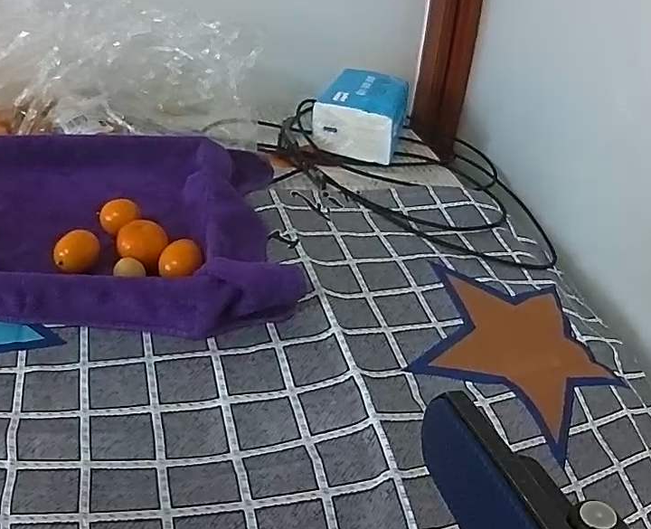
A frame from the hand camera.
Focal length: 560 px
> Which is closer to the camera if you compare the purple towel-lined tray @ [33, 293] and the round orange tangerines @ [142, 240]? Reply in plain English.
The closer one is the purple towel-lined tray.
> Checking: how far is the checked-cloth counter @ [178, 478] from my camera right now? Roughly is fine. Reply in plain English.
Its depth is about 11 inches.
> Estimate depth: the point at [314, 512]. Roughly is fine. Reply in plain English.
Close to 11 inches.
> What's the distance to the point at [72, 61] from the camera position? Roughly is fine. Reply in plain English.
That's 21 inches.
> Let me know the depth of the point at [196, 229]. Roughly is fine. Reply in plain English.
Roughly 17 inches.
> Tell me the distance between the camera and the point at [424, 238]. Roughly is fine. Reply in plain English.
Looks like 20 inches.
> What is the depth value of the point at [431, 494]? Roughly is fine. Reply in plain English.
Roughly 12 inches.
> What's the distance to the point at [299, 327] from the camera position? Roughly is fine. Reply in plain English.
Maybe 15 inches.
